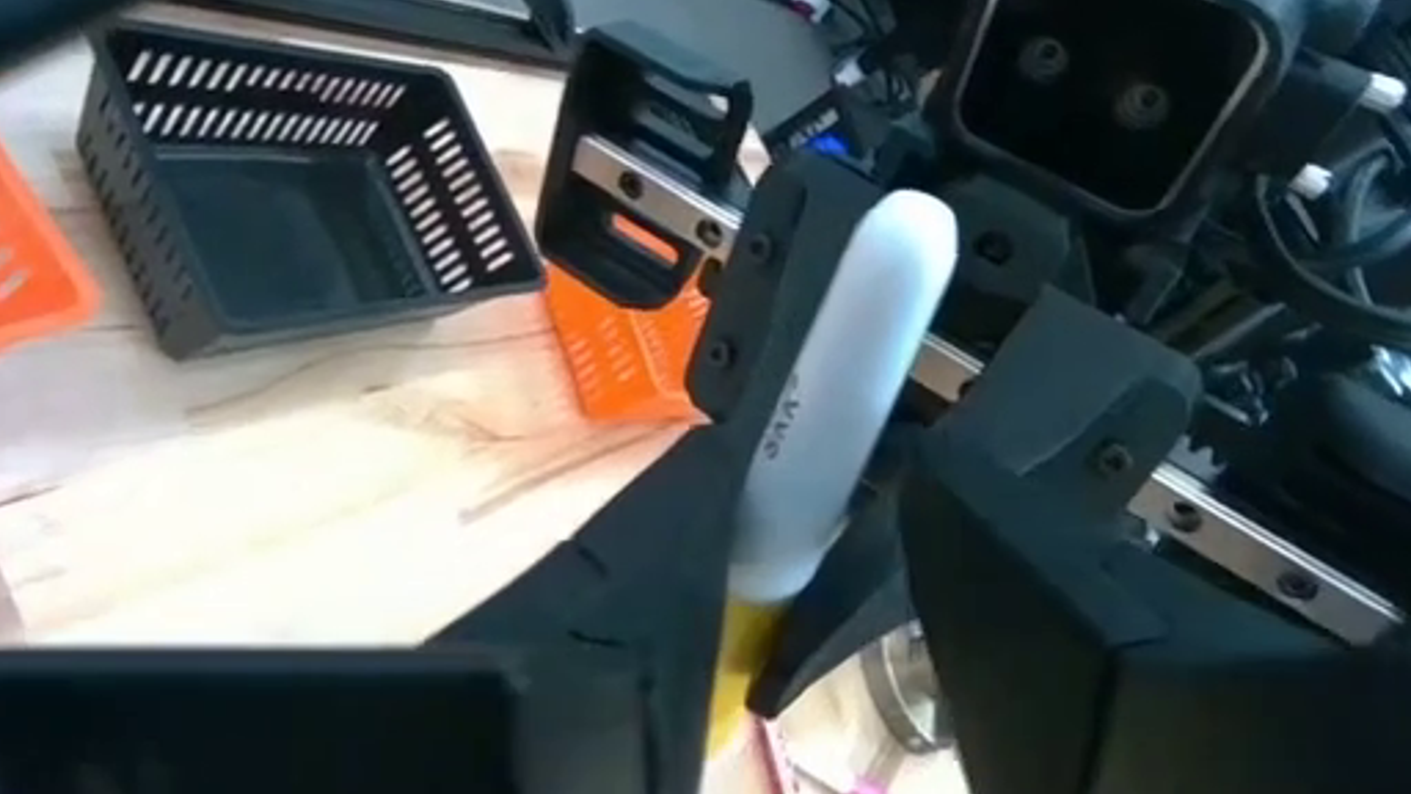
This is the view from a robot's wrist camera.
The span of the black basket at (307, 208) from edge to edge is 14.9 cm.
